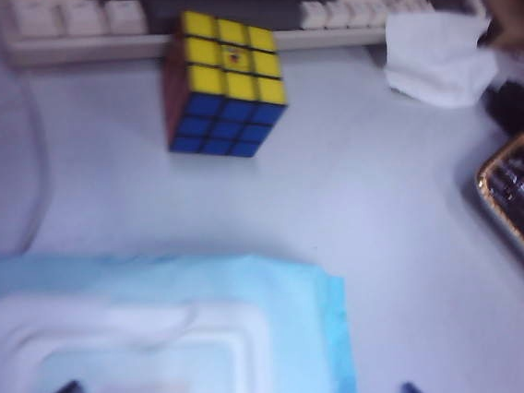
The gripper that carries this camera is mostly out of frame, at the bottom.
Looking at the image, how far left or right of the fingertips is the sky blue wet wipes packet @ (162, 366)? I need it in inches. Use signs: + is left. -> 1.4
How far ahead, along the approach direction, is the sky blue wet wipes packet @ (162, 366) from the gripper fingers? I need it in inches. -> 1.9
